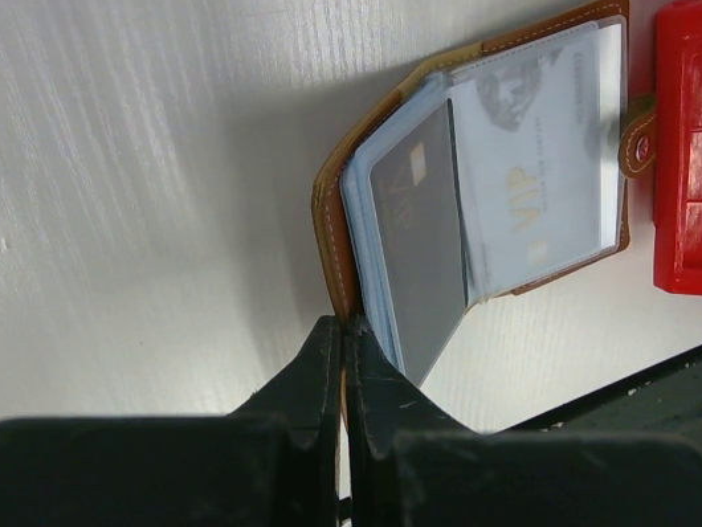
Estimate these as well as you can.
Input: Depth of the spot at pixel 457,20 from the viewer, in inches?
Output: Approximately 6.5 inches.
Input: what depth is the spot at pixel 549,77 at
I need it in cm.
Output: About 17.5 centimeters.
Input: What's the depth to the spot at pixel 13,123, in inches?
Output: Somewhere near 5.0 inches.
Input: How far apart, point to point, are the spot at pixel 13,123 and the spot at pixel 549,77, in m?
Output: Roughly 0.161 meters.
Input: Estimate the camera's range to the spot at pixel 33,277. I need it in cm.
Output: The depth is 14.5 centimeters.
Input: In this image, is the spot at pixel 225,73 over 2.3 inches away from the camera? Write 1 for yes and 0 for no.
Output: 1
